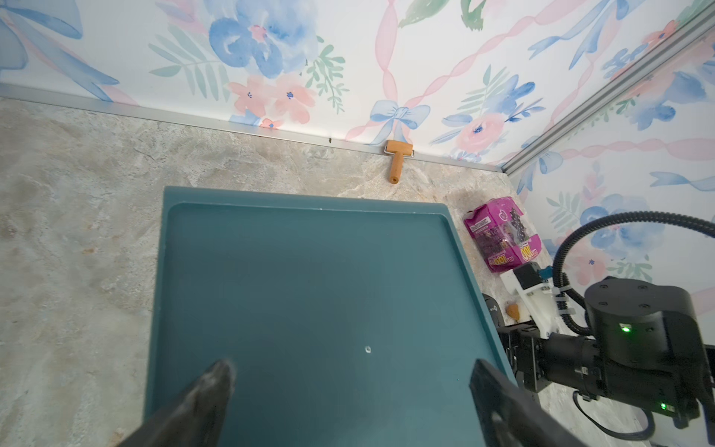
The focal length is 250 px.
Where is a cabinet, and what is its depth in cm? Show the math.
Position in the image: (310, 270)
Edges: (153, 313), (497, 336)
Span in the image = √((497 - 153)² + (336 - 313)²) = 345 px
True span ≈ 20.1 cm
Distance from the camera = focal length × true span / span in the image = 250 × 20.1 / 345 = 14.6 cm
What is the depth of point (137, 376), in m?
0.250
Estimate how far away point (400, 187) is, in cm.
55.1
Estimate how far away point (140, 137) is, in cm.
35.4
